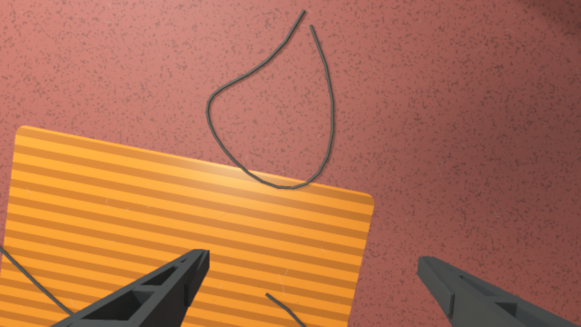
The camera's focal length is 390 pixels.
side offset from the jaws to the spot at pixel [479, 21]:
right: 19 centimeters
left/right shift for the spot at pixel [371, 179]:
right: 8 centimeters
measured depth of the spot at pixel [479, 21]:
41 centimeters
